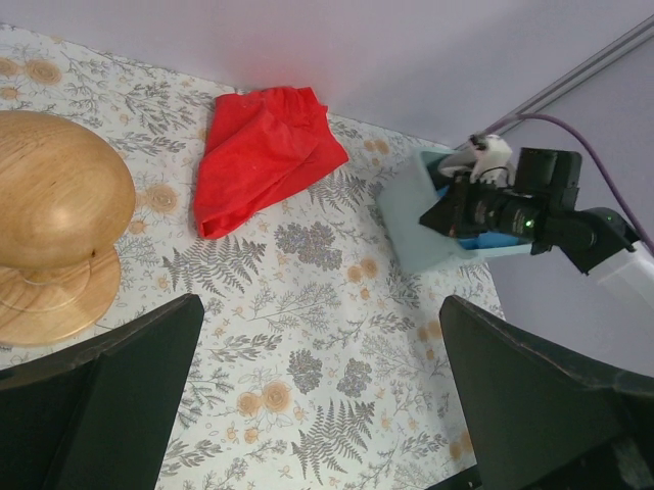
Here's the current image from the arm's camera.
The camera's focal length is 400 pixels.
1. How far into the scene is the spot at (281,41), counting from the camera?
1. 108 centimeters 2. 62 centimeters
2
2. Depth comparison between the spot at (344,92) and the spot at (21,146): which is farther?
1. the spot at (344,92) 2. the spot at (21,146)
1
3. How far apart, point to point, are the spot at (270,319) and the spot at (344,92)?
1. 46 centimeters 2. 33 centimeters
1
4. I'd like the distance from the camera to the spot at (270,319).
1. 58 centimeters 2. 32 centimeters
1
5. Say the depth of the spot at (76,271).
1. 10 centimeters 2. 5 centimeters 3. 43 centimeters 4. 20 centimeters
3
